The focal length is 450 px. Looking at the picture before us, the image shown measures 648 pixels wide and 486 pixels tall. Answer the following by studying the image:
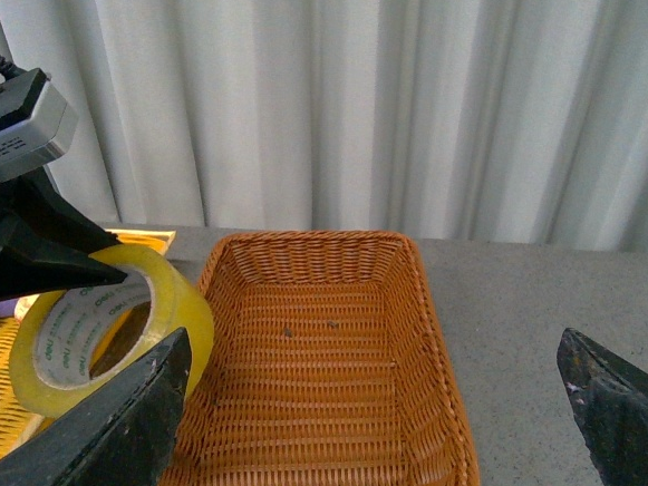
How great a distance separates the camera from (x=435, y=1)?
0.549 m

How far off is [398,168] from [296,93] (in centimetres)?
19.1

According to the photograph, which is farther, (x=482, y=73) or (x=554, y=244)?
(x=554, y=244)

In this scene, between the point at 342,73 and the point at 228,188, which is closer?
the point at 342,73

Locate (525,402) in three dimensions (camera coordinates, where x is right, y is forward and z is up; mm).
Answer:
(192, 418, -152)

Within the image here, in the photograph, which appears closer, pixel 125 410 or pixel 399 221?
pixel 125 410

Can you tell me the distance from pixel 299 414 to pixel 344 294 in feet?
0.592

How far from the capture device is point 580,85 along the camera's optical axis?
558 mm

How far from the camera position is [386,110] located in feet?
1.998

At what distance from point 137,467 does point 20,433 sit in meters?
0.396

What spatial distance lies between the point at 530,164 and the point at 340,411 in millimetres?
444

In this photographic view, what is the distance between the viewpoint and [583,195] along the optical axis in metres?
0.660

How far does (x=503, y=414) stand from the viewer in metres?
0.408

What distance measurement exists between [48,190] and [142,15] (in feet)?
1.213

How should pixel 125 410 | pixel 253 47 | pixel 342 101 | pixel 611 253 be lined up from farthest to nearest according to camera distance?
1. pixel 611 253
2. pixel 342 101
3. pixel 253 47
4. pixel 125 410

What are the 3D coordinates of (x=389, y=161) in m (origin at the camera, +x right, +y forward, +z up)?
(0.098, 0.656, 0.121)

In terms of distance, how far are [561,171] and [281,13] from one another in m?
0.442

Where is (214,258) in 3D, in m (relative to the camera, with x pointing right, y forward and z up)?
(-0.127, 0.519, -0.018)

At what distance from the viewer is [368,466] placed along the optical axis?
35.0 cm

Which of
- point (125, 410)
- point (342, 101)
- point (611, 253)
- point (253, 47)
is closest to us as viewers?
point (125, 410)

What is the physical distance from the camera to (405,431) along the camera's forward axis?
374 millimetres

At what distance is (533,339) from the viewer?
1.623 feet

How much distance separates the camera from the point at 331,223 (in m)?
0.715
